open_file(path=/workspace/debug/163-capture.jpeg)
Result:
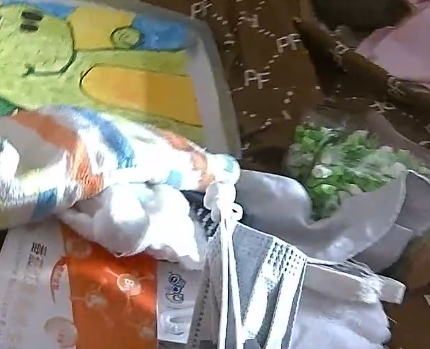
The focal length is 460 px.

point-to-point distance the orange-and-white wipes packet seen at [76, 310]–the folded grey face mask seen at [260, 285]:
7.6 centimeters.
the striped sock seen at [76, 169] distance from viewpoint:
18.8 centimeters.
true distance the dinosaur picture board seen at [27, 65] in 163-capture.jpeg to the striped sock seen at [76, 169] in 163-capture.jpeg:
25.5 centimeters.
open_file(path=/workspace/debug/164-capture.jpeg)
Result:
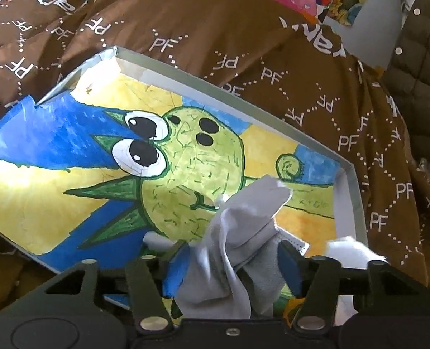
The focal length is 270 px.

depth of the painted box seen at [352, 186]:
30.9 centimeters.
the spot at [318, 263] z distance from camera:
9.0 centimeters.
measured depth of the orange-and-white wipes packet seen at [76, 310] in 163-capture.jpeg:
17.5 centimeters.
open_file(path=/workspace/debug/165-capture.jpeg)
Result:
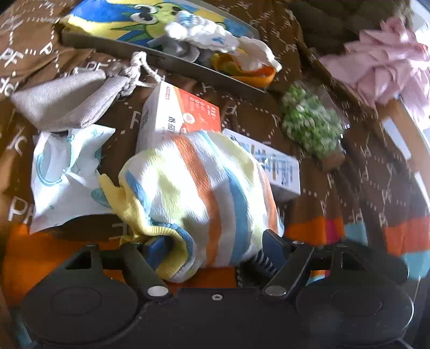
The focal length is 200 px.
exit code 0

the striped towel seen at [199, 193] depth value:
13.1 centimeters.
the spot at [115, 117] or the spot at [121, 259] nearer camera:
The spot at [121, 259].
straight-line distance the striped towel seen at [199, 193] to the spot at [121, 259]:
6.7 centimeters.
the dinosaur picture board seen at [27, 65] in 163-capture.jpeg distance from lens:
39.2 centimeters.
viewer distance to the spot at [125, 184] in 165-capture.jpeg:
10.8 centimeters.
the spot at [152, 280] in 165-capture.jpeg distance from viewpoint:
6.5 centimeters.
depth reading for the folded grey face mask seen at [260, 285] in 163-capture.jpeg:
16.3 centimeters.
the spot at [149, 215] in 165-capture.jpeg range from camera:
10.9 centimeters.
